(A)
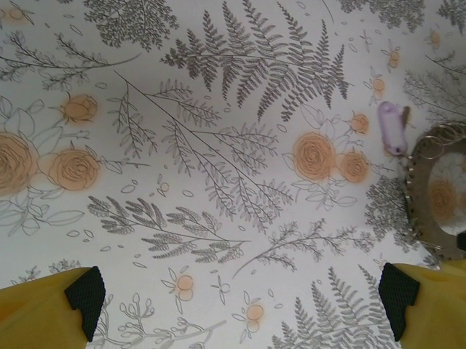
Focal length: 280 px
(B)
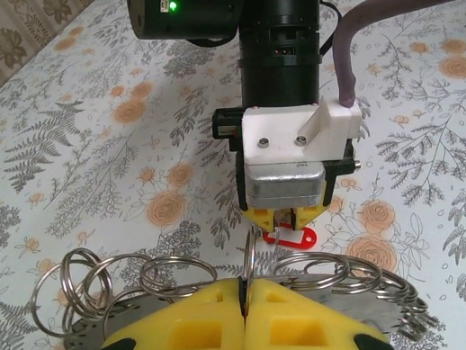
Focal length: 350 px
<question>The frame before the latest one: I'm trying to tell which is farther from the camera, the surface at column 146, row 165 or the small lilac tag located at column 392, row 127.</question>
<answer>small lilac tag located at column 392, row 127</answer>
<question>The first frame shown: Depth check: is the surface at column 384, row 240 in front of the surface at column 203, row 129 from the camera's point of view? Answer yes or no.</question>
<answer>no</answer>
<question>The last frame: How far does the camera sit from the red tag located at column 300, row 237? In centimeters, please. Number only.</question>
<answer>30.1</answer>
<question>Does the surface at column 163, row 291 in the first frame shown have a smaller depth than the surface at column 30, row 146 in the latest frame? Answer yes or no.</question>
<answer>yes</answer>
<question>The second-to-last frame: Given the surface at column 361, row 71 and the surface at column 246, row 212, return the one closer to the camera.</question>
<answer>surface at column 246, row 212</answer>
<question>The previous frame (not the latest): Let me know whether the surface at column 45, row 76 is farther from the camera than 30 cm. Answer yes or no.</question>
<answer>no</answer>
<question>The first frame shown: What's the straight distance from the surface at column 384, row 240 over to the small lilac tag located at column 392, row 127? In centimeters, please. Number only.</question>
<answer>10.4</answer>
